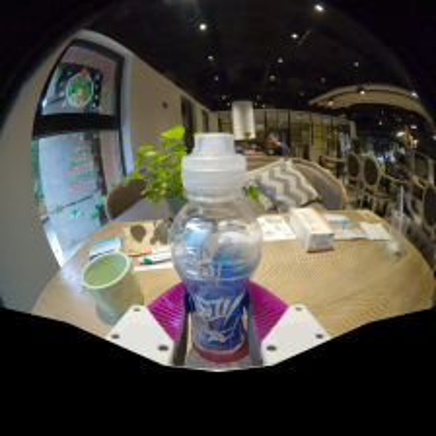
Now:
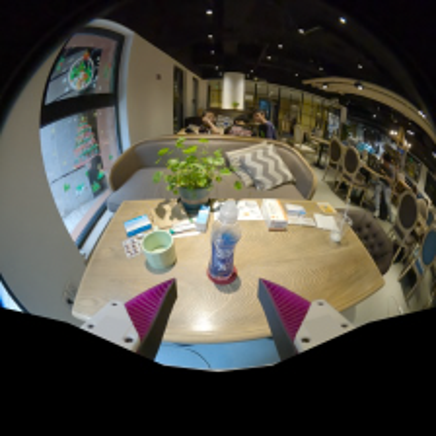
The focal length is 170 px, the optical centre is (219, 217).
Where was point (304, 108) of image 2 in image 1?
[314, 130]
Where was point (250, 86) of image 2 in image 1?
[259, 115]
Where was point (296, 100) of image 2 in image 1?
[306, 124]
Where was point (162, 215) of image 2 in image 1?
[141, 236]
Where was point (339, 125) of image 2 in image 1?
[350, 143]
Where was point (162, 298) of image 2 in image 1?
on the gripper
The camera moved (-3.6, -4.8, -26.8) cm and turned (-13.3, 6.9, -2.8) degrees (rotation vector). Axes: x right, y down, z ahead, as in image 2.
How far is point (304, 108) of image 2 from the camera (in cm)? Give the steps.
Match in image 1: (314, 130)
Lens distortion: too large to triangulate
Depth ≈ 500.7 cm
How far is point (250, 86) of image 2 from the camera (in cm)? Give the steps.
Match in image 1: (259, 115)
Lens distortion: too large to triangulate
Depth ≈ 474.8 cm
